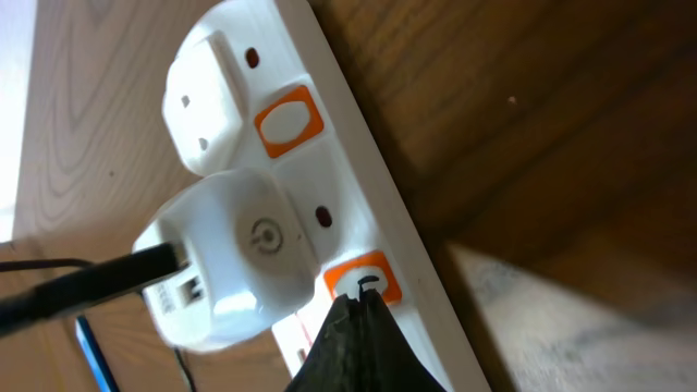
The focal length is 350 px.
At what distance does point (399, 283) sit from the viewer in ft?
0.333

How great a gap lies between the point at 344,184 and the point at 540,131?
0.053 meters

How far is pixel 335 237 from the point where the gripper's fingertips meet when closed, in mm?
25

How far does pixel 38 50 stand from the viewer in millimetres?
347

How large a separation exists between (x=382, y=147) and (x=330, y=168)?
2.1 centimetres

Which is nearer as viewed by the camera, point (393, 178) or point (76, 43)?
point (393, 178)

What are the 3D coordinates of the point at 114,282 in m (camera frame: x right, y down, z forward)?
(-0.054, 0.021, 0.082)

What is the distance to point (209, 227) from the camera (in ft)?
0.286

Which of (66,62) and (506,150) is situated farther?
(66,62)

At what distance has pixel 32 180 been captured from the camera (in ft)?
1.750

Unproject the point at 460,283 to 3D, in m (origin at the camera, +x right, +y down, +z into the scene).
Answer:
(0.036, 0.028, 0.109)

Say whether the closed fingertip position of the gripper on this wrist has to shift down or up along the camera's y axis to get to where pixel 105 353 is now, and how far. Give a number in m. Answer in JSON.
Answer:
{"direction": "down", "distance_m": 0.183}

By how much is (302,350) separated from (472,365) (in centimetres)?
6.0

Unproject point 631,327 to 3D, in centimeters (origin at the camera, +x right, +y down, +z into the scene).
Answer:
(6.8, 3.2, 8.3)

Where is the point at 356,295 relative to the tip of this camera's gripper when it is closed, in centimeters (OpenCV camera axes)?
(0.4, -0.5, 1.1)

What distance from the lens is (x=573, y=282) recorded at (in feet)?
0.291

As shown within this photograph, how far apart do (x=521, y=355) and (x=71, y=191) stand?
46.2cm

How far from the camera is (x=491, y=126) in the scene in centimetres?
9.3

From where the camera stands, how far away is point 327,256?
0.107m

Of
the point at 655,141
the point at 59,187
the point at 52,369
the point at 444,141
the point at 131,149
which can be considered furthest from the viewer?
the point at 52,369

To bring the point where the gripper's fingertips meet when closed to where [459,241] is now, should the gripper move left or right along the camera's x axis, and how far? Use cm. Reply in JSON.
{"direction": "right", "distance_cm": 3.4}

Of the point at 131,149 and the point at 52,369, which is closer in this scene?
the point at 131,149

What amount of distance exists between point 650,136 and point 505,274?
0.047 meters

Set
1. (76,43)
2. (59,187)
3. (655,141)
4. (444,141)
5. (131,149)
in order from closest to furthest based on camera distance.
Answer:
(655,141) → (444,141) → (131,149) → (76,43) → (59,187)

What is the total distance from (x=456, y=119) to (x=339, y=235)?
47 millimetres

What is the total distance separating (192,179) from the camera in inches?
8.04

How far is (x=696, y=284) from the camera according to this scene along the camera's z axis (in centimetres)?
7.4
